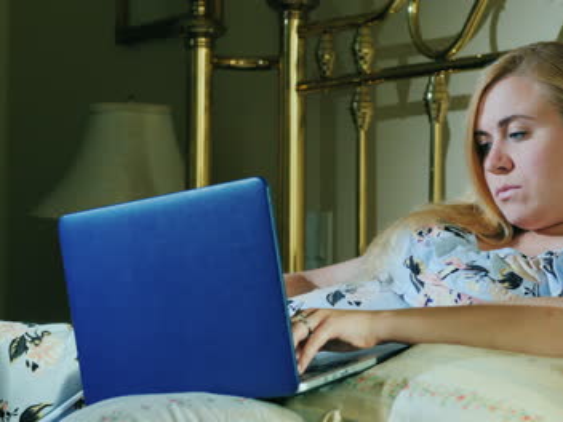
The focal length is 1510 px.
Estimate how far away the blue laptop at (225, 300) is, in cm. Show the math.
Edge pixels: (75, 345), (406, 345)
Physical size ≈ 38.3 cm
Size in pixels = 406 - 75 = 331 px
Depth = focal length * physical size / size in pixels = 1510 * 38.3 / 331 = 174.7 cm
